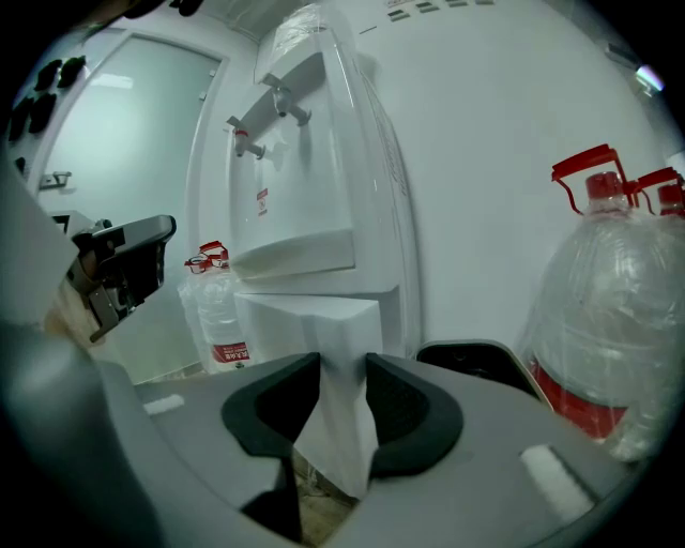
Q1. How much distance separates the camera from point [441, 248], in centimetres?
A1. That's 33.0 cm.

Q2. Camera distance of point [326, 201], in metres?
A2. Roughly 0.185 m.

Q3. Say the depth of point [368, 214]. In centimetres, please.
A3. Around 13.5 cm.

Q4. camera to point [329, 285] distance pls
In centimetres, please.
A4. Maybe 16.1 cm.

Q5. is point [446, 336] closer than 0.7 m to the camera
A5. Yep.

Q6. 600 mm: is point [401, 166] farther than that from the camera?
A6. Nope.

